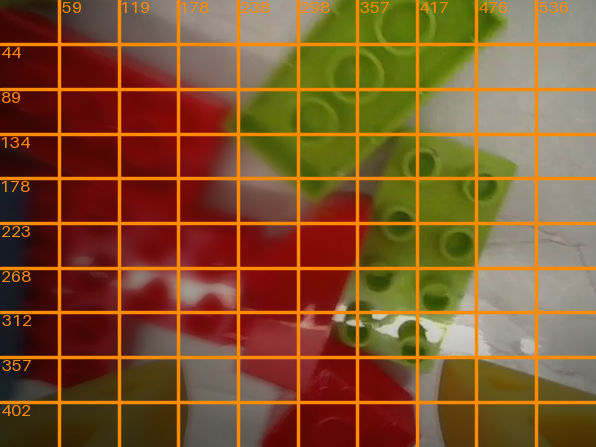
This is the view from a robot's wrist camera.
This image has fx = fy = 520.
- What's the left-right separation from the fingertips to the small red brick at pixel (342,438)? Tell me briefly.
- Around 0.9 cm right.
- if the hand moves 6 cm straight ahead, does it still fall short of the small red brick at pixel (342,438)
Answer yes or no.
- No
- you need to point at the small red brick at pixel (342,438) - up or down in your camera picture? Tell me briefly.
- Down, in the camera frame.
